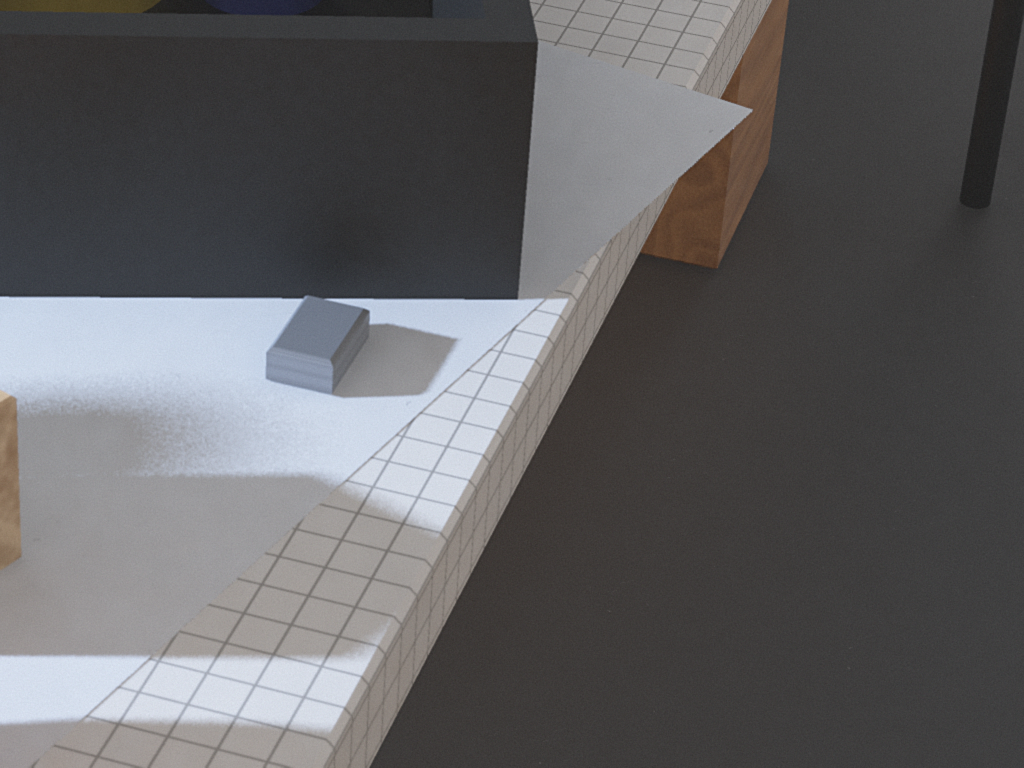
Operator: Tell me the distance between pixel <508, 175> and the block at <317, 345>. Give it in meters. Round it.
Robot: 0.07 m
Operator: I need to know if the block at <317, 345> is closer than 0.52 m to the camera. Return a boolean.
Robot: false
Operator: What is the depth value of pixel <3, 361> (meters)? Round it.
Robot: 0.75 m
